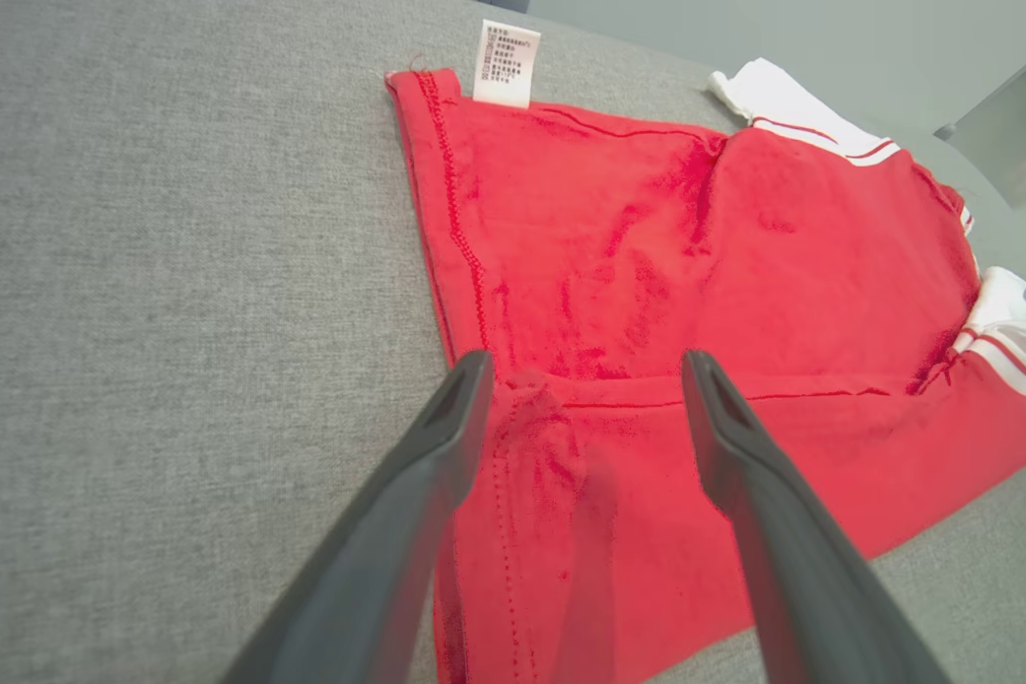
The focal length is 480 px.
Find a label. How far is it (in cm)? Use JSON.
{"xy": [508, 42], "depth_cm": 19.7}
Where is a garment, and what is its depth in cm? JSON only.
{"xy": [635, 239], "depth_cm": 20.8}
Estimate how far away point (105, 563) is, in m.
0.105
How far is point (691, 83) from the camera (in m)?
0.325
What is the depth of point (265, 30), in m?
0.198
